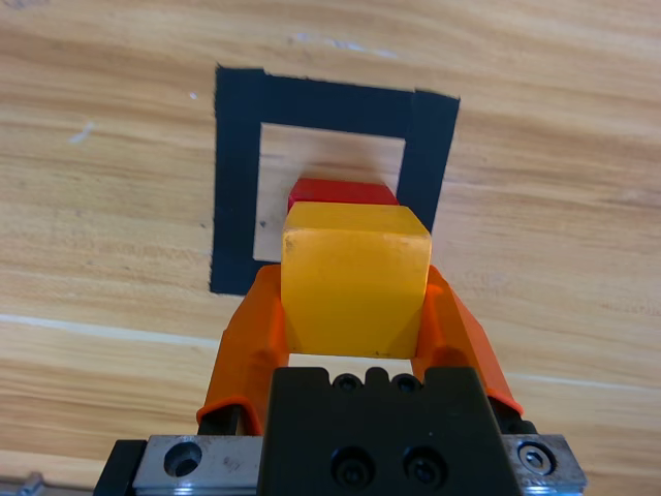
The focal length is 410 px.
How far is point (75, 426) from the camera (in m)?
0.230
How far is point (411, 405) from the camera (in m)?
0.075
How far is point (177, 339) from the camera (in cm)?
21.0
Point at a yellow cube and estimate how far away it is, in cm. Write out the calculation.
Location: (354, 258)
Edges: (281, 276), (426, 283)
Span in the image = √((426 - 281)² + (283 - 276)²) = 145 px
True span ≈ 4.2 cm
Distance = focal length · true span / span in the image = 410 · 4.2 / 145 = 11.9 cm
